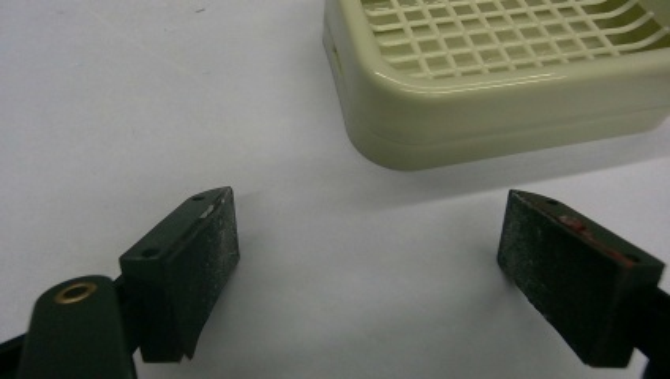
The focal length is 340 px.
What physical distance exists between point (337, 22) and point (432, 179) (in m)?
0.060

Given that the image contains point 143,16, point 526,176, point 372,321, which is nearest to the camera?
point 372,321

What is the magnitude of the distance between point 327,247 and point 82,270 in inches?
2.83

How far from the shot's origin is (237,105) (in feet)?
0.423

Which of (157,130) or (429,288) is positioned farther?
(157,130)

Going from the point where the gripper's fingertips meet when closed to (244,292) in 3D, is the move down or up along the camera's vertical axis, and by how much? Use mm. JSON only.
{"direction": "down", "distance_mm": 22}

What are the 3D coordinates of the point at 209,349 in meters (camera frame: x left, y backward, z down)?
(0.033, -0.090, 0.042)

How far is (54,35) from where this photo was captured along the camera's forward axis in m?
0.146

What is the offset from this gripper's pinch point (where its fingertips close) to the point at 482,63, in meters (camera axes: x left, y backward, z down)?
(-0.041, -0.003, -0.051)

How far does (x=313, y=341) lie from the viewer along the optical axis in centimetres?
9.1

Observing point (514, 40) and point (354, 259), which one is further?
point (514, 40)

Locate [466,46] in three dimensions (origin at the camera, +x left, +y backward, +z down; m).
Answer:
(-0.047, -0.121, -0.051)

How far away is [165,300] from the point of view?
61mm

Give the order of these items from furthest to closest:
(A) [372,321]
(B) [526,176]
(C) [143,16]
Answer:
1. (C) [143,16]
2. (B) [526,176]
3. (A) [372,321]

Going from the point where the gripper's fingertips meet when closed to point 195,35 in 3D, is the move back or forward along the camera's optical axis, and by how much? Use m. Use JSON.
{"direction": "forward", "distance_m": 0.034}

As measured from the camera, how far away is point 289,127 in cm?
12.4

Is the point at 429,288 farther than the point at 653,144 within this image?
No

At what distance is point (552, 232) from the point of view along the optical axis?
2.83 inches

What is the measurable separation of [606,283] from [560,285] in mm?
11

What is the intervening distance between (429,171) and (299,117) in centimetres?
5.0

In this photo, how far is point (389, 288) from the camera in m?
0.098

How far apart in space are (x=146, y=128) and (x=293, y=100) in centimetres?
5.4

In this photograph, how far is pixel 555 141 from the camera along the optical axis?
118mm

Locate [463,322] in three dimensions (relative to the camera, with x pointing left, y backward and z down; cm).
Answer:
(-3.5, -9.4, 3.6)

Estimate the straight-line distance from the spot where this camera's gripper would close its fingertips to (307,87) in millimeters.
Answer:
55

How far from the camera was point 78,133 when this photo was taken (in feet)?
0.401

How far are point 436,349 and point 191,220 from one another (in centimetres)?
7.0
